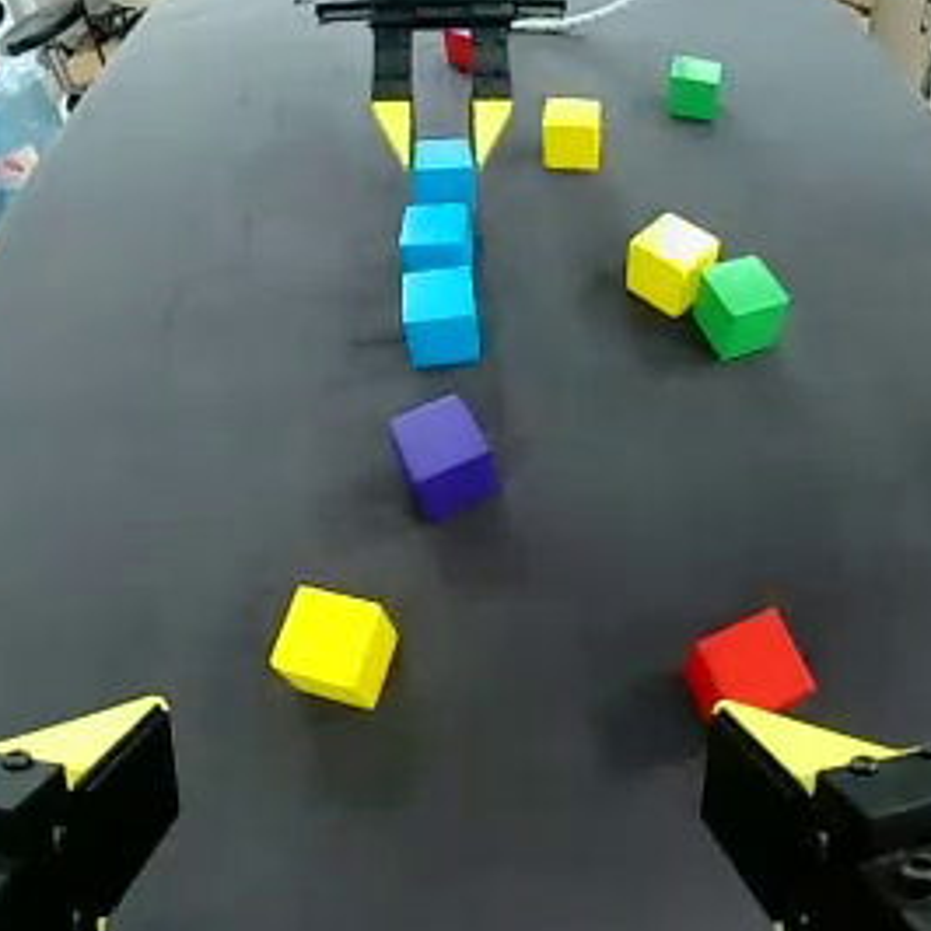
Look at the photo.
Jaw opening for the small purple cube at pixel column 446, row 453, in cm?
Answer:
Around 3 centimetres, I'd say.
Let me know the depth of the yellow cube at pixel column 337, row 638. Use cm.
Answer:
Estimated at 23 centimetres.
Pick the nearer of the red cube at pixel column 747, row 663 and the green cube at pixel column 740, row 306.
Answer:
The red cube is nearer the lens.
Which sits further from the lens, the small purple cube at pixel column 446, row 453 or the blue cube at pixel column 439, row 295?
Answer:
It would be the blue cube.
